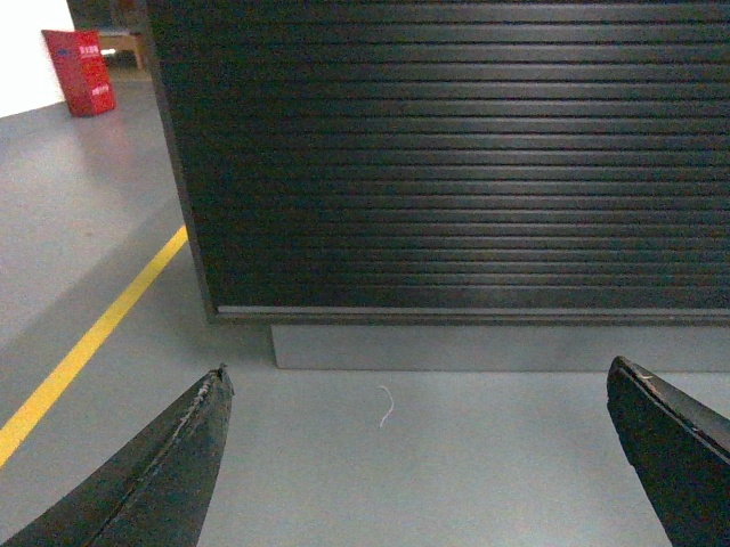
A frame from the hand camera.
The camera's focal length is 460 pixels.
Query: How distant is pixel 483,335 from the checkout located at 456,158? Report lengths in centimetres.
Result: about 34.5 centimetres
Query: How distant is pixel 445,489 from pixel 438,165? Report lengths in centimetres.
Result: about 48.2 centimetres
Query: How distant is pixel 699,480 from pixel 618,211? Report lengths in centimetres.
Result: about 69.2 centimetres
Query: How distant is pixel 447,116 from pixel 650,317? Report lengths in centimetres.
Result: about 49.6 centimetres
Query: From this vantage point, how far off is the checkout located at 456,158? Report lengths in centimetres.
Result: about 64.3 centimetres
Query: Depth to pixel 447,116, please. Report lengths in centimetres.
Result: about 63.5 centimetres
